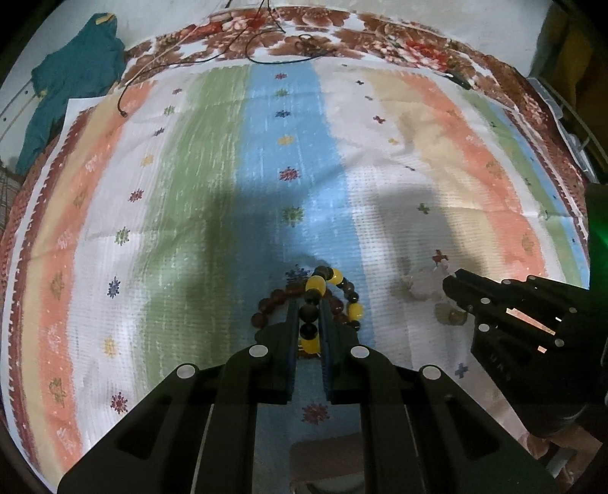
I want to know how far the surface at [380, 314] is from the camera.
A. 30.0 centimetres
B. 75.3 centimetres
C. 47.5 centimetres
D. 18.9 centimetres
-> D
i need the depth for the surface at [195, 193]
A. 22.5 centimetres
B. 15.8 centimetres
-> A
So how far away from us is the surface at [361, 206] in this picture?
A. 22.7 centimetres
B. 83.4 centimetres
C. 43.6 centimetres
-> A
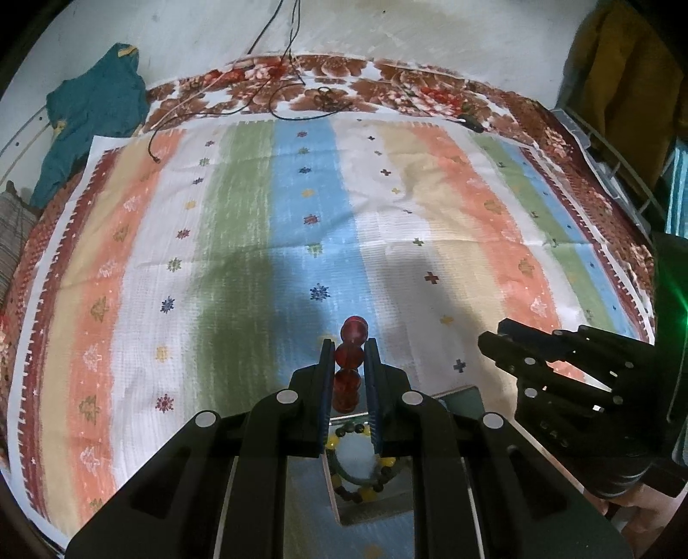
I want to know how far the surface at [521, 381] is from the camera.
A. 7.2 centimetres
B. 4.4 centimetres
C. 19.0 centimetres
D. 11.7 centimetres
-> D
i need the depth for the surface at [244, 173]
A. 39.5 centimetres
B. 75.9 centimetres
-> A
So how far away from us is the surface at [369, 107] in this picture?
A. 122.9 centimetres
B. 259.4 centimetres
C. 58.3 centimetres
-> C
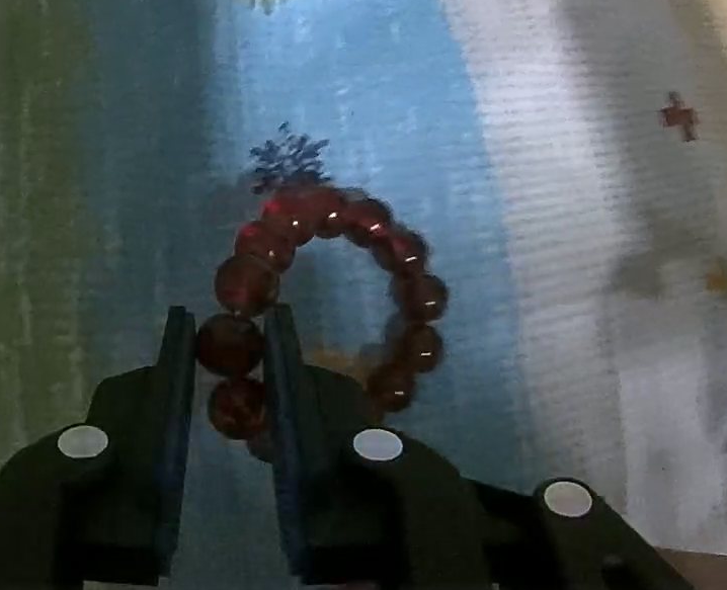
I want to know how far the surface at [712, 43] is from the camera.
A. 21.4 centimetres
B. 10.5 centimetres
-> A
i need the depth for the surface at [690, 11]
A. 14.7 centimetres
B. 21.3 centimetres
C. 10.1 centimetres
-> B
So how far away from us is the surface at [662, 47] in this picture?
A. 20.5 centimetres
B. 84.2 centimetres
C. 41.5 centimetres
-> A
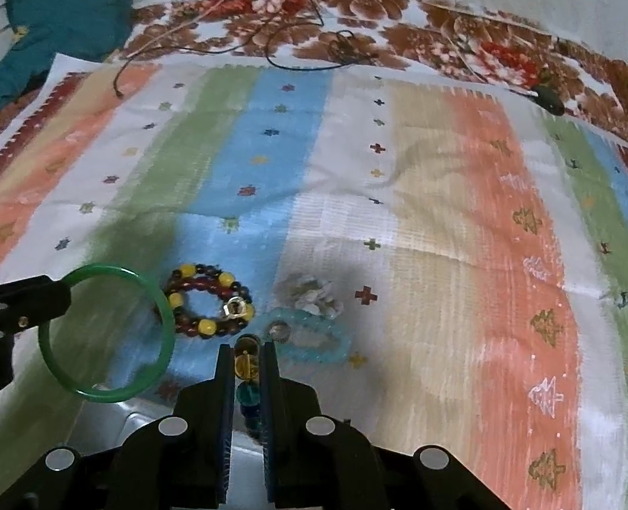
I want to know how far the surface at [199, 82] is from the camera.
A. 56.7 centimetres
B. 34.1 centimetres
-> A
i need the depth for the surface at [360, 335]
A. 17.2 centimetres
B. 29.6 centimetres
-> B
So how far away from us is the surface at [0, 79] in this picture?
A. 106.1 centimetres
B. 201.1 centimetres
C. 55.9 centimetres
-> C
